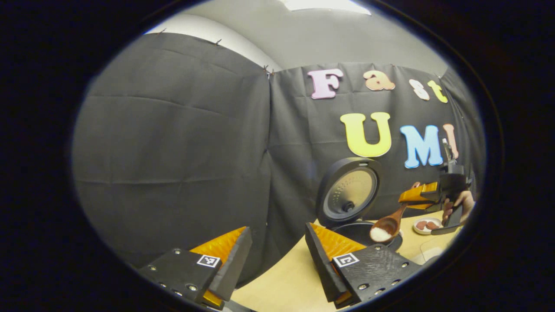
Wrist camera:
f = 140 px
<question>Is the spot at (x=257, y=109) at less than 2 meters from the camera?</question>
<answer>Yes</answer>
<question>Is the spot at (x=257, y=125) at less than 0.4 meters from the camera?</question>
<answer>No</answer>
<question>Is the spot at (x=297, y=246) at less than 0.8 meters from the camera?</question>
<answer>Yes</answer>
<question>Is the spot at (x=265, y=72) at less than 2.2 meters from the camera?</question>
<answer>Yes</answer>
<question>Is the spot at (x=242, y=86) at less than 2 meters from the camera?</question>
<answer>Yes</answer>
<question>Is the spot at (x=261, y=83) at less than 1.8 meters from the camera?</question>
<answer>Yes</answer>
